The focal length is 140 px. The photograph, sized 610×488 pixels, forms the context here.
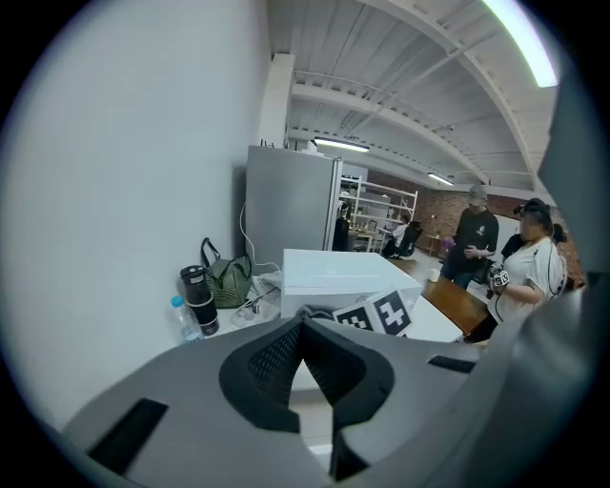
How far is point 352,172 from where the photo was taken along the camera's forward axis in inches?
142.79

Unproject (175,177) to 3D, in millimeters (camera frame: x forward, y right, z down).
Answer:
(318, -377, -180)

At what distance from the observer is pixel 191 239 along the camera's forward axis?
42.8 centimetres

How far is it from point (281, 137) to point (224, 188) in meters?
1.015

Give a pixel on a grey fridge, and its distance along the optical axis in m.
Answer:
(292, 206), 0.818 m

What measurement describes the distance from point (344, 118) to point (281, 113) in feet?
5.105

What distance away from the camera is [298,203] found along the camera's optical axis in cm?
82.4

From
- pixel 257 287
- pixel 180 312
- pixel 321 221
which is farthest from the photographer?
pixel 321 221

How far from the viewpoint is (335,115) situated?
2.067 m

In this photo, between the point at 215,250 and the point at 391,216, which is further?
the point at 391,216

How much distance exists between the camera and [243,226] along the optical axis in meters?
0.871

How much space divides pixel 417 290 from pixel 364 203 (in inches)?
137.31

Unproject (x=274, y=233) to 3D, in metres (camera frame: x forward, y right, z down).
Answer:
(0.822, -0.173, -0.036)

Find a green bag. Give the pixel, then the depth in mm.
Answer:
[229,281], 511 mm

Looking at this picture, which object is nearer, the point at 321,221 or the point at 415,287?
the point at 415,287

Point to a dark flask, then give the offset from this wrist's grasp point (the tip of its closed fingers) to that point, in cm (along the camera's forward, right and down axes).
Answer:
(200, 297), offset (24.3, -31.5, 12.0)

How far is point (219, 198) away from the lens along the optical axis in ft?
2.020

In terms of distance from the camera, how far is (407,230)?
2988 mm

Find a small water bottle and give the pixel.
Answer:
[188, 320]

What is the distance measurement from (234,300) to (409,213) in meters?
4.505

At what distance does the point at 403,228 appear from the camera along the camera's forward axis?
10.026 feet
